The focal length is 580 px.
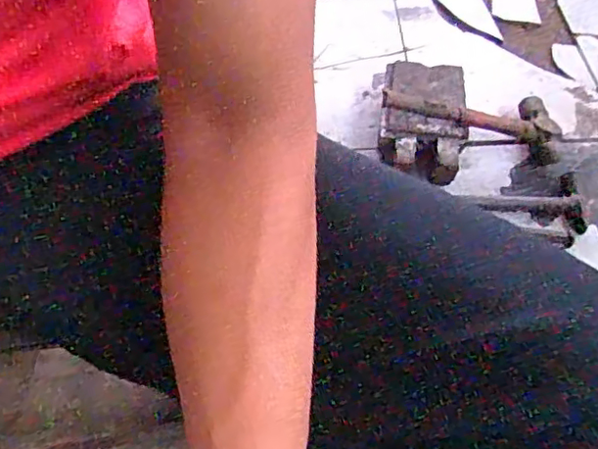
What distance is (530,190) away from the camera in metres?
0.851

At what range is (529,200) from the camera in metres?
0.845

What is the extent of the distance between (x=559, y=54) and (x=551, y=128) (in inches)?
9.66

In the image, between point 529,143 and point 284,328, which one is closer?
point 284,328

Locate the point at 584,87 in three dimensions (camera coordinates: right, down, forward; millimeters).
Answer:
(468, -224, 954)

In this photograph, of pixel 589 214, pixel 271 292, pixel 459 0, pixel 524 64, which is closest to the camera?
pixel 271 292

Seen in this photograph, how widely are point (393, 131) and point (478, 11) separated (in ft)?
1.355

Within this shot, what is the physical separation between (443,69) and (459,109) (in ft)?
0.297

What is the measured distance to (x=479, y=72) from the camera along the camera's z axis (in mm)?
1035

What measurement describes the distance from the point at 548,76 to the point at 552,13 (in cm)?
16.2

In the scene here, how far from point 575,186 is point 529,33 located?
1.192ft

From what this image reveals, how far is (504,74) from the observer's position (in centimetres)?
101.1

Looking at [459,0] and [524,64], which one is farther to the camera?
[459,0]

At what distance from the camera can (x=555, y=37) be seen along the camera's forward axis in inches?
40.52

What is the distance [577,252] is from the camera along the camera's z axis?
2.550ft

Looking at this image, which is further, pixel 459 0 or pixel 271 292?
pixel 459 0

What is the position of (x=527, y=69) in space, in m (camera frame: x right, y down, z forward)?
(0.391, -0.266, 0.998)

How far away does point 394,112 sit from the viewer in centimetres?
85.9

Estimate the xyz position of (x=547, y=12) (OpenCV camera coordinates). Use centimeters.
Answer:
(45.4, -38.7, 106.2)

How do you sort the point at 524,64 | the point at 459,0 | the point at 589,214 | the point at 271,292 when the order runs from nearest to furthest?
the point at 271,292, the point at 589,214, the point at 524,64, the point at 459,0

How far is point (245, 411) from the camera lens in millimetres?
251

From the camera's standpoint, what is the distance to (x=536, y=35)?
104.9 centimetres

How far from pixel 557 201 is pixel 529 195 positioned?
3.9 centimetres
